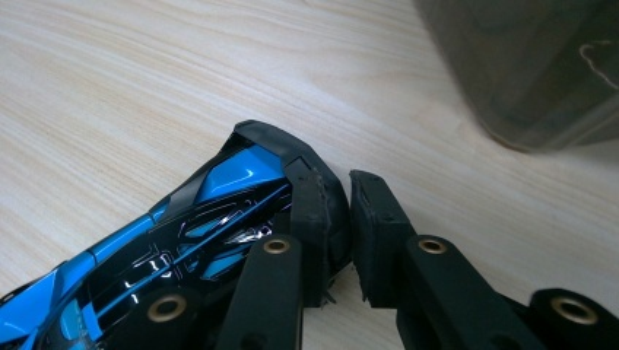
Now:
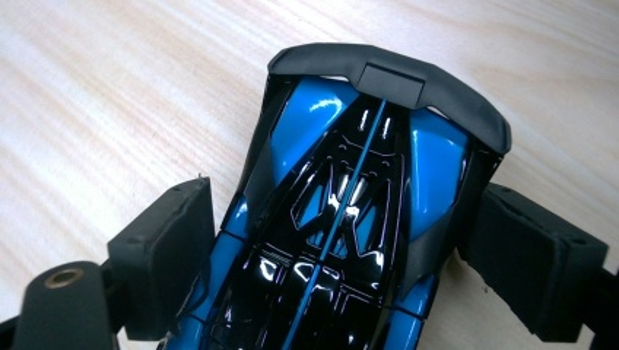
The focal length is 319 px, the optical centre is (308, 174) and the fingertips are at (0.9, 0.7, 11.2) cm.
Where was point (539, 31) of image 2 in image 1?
[356, 49]
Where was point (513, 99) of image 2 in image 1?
[341, 93]
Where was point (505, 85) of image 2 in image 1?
[336, 85]
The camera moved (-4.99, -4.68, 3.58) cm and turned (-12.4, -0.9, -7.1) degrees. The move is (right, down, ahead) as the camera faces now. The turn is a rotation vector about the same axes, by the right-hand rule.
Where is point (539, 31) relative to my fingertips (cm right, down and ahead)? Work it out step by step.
Match in image 1: (356, 49)
Lens distortion: small
With the camera's turn undone = (356, 49) rotated by (12.4, 0.9, 7.1) degrees = (389, -31)
Shift in x = 389 - 539 = -150 px
Pixels from centre = 389 - 308 = 81 px
Depth = (focal length × move right - pixels from centre × move ahead) / shift = (319 × (-4.99) - 81 × 3.58) / (-150) = (-1591.81 - 289.98) / (-150) = -1881.79 / (-150) = 12.5 cm
Right of the camera ≈ 9.2 cm
Down from the camera ≈ -5.7 cm
From the fingertips = (right, down, depth) - fingertips = (9.2, -5.7, 12.5) - (0.9, 0.7, 11.2) = (8.3, -6.4, 1.3) cm
Between the fingers? no
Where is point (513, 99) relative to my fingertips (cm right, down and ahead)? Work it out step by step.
Match in image 1: (341, 93)
Lens distortion: small
With the camera's turn undone = (341, 93) rotated by (12.4, 0.9, 7.1) degrees = (364, 20)
Shift in x = 364 - 513 = -149 px
Pixels from centre = 364 - 308 = 56 px
Depth = (focal length × move right - pixels from centre × move ahead) / shift = (319 × (-4.99) - 56 × 3.58) / (-149) = (-1591.81 - 200.48) / (-149) = -1792.29 / (-149) = 12.0 cm
Right of the camera = (x - centre x) × depth / focal length = (513 - 308) × 12.0 / 319 = 7.7 cm
Down from the camera = (y - centre y) × depth / focal length = (99 - 174) × 12.0 / 319 = -2.8 cm
From the fingertips = (right, down, depth) - fingertips = (7.7, -2.8, 12.0) - (0.9, 0.7, 11.2) = (6.8, -3.5, 0.8) cm
Between the fingers? no
